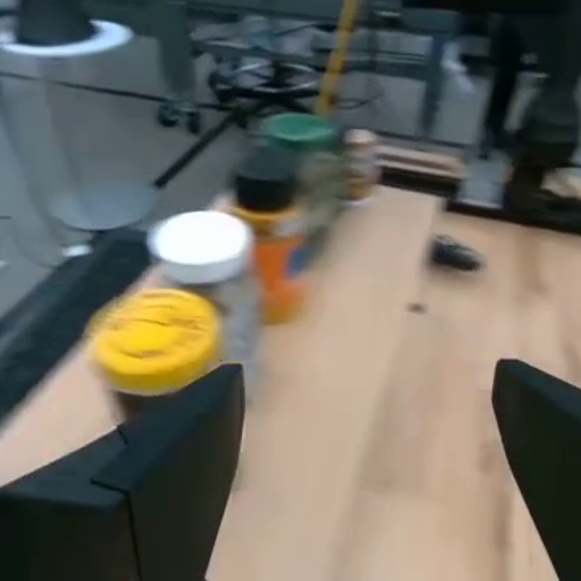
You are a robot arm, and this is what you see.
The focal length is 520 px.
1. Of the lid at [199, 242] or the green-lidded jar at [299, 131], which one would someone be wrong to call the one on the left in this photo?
the green-lidded jar
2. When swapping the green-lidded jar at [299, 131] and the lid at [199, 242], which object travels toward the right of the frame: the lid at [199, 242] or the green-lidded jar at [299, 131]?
the lid
